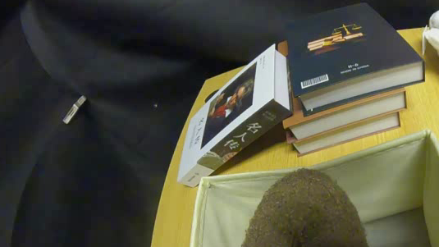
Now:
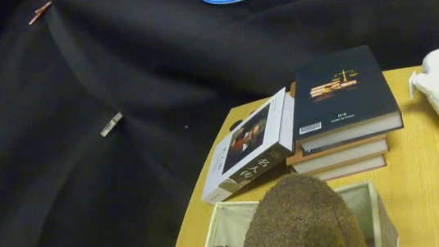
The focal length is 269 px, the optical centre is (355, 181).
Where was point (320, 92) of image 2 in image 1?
[320, 45]
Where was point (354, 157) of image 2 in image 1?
[364, 117]
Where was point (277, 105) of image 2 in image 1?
[267, 63]
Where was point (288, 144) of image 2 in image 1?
[285, 103]
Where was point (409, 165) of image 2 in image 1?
[426, 126]
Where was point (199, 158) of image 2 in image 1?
[172, 138]
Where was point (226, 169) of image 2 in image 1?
[205, 141]
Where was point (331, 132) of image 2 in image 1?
[340, 85]
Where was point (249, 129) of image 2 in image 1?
[232, 92]
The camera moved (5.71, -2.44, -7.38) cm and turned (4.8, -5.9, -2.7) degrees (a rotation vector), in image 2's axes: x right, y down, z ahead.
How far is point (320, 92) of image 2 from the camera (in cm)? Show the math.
In image 1: (320, 45)
Lens distortion: too large to triangulate
Depth ≈ 45.7 cm
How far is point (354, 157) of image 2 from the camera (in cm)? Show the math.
In image 1: (364, 117)
Lens distortion: too large to triangulate
Depth ≈ 44.3 cm
